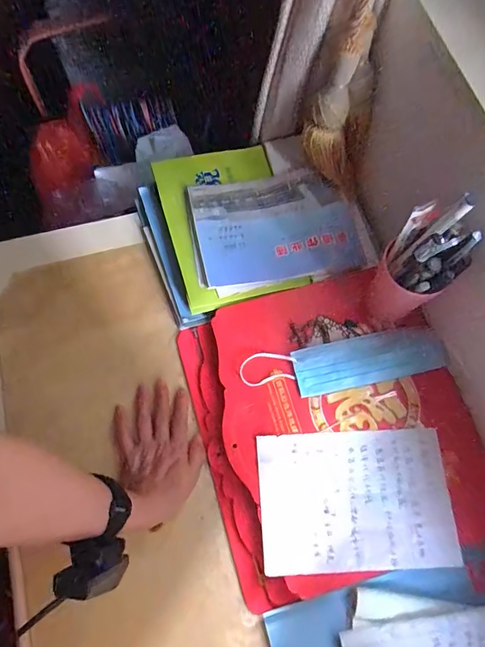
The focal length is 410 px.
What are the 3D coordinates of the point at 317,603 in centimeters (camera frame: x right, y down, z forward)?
(7.9, 29.6, 42.6)

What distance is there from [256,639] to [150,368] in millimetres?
330

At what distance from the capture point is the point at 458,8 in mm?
413

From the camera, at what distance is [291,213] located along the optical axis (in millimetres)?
549

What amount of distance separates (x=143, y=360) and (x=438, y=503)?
39.3cm

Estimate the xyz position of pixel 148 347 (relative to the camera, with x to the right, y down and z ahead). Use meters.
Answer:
(-0.129, 0.033, 0.563)

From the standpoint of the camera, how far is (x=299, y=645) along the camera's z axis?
1.378 feet

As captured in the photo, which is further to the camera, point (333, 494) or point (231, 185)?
point (231, 185)

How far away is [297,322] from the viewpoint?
0.512m

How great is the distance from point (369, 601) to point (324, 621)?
52 mm

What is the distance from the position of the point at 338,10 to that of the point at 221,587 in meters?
0.619

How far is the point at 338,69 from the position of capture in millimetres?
441

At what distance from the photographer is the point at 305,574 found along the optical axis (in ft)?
1.362

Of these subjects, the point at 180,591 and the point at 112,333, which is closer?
the point at 180,591

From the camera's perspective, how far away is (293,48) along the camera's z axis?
18.65 inches

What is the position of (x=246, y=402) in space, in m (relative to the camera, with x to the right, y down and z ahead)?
(0.005, 0.094, 0.485)

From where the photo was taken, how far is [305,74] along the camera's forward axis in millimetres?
492

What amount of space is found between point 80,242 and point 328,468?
44.4cm

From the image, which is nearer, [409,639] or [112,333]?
[409,639]

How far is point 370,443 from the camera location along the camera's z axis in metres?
0.461

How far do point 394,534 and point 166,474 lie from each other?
25.4 cm
